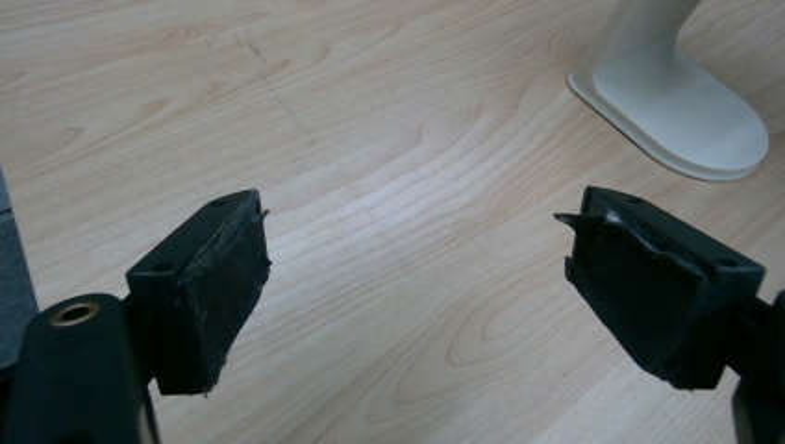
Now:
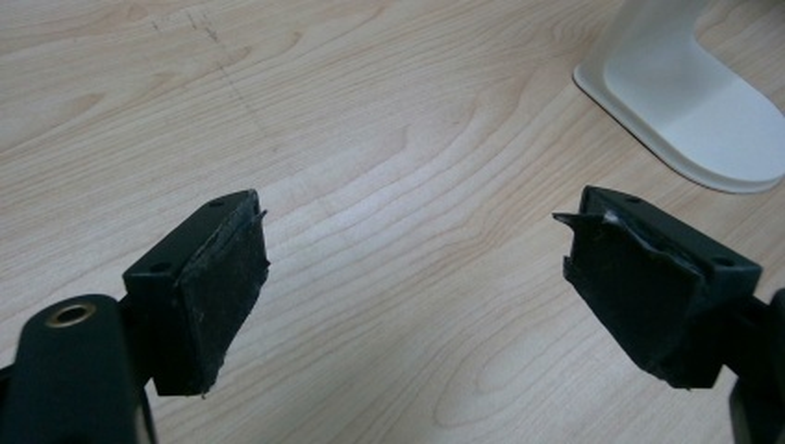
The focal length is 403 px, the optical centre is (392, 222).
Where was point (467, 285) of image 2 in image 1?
[474, 254]
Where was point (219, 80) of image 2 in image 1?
[262, 87]
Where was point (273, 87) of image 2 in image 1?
[307, 93]
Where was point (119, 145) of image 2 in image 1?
[183, 140]
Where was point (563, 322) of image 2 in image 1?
[557, 285]
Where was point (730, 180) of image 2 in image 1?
[707, 169]
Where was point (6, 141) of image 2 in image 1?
[95, 137]
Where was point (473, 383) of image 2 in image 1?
[480, 332]
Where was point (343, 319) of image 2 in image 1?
[371, 279]
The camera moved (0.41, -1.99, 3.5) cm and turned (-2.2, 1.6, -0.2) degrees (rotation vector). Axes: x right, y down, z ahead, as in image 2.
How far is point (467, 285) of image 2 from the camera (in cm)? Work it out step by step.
In image 1: (474, 254)
Lens distortion: small
With the camera's turn undone = (474, 254) rotated by (2.2, -1.6, 0.2) degrees = (462, 239)
Parallax in y = 239 − 285 = -46 px
Pixels from centre = 239 − 222 = 17 px
Depth = (focal length × move down − pixels from centre × move ahead) / parallax = (403 × (-1.99) − 17 × 3.5) / (-46) = (-801.97 − 59.5) / (-46) = -861.47 / (-46) = 18.7 cm
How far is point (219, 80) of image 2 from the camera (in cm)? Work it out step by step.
In image 1: (262, 87)
Lens distortion: small
With the camera's turn undone = (262, 87) rotated by (2.2, -1.6, 0.2) degrees = (248, 68)
Parallax in x = 248 − 219 = 29 px
Pixels from centre = 248 − 392 = -144 px
Depth = (focal length × move right − pixels from centre × move ahead) / parallax = (403 × 0.41 − (-144) × 3.5) / 29 = (165.23 − (-504)) / 29 = 669.23 / 29 = 23.1 cm
